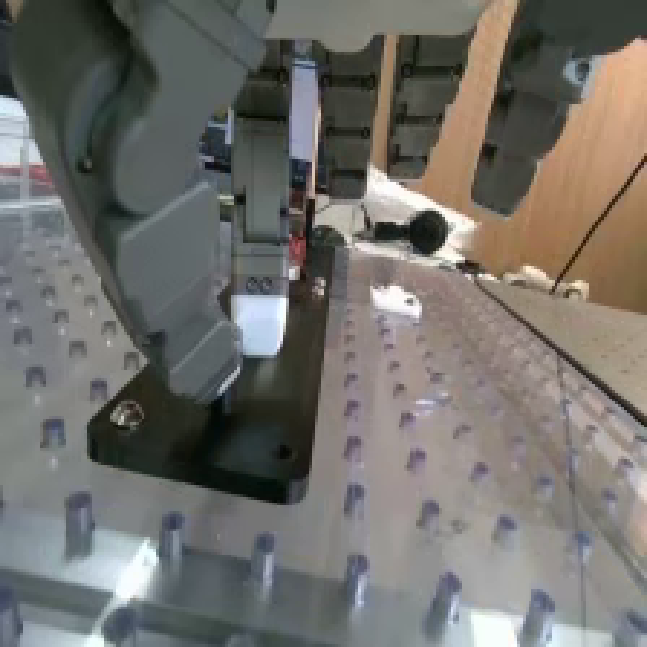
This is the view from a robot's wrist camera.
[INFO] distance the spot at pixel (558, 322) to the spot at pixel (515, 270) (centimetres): 264.0
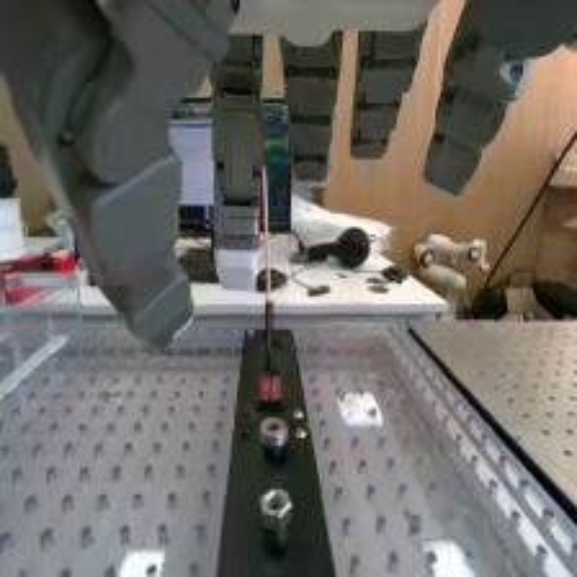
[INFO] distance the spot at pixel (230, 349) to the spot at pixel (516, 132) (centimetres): 319.3
